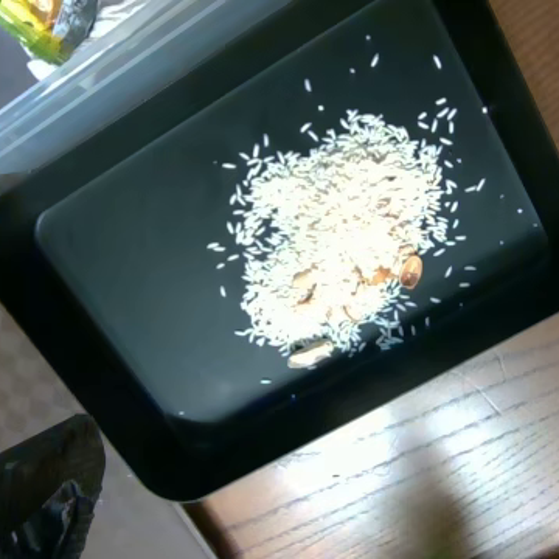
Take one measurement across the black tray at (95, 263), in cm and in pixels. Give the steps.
Real span ≈ 19.8 cm
Opposite edges: (197, 69), (373, 406)
Span in pixels = √((373 − 197)² + (406 − 69)²) = 380 px
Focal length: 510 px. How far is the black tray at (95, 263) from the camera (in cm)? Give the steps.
Depth = focal length × real span ÷ span in pixels = 510 × 19.8 ÷ 380 = 26.6 cm
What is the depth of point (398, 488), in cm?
32.2
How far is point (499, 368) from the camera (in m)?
0.301
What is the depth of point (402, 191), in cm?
27.1
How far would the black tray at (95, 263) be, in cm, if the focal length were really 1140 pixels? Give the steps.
Depth = focal length × real span ÷ span in pixels = 1140 × 19.8 ÷ 380 = 59.4 cm
